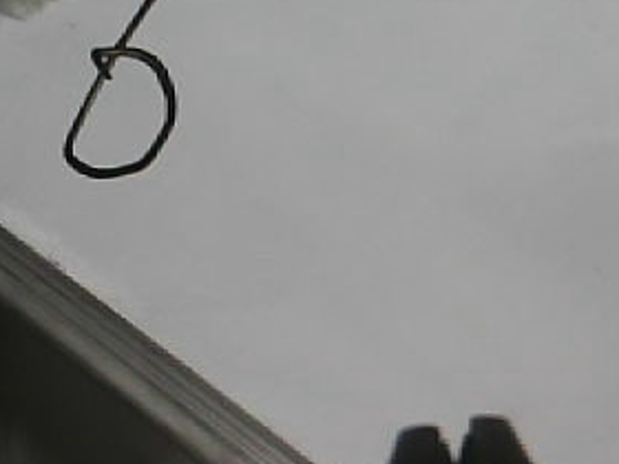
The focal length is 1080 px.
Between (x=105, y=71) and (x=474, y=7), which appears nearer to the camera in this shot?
(x=474, y=7)

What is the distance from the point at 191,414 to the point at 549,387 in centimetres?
11.2

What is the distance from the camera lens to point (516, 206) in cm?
32.9

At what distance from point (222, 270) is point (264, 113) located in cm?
5.4

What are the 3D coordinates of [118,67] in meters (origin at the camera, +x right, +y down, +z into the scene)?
(-0.066, -0.058, 0.392)

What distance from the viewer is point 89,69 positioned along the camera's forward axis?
0.396 m

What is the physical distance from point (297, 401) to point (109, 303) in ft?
0.242

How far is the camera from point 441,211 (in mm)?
338

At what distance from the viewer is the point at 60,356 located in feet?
1.242

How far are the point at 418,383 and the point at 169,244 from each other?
99 mm

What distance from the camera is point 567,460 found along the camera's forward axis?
310 mm

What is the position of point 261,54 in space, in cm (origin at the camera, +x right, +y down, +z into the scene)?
(-1.6, -6.1, 37.3)

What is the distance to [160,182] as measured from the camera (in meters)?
0.378

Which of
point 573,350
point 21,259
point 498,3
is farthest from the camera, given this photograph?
point 21,259

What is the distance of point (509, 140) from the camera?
0.334 m

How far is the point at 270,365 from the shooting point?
0.350 metres

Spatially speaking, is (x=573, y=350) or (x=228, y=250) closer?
(x=573, y=350)

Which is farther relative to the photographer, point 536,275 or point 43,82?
point 43,82

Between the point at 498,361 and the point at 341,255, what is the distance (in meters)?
0.062

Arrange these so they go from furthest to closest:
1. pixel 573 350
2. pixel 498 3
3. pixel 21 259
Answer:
pixel 21 259, pixel 498 3, pixel 573 350

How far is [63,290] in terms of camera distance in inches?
14.84

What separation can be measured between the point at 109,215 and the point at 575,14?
0.560ft

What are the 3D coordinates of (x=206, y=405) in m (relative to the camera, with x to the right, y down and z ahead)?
(-0.032, 0.054, 0.349)
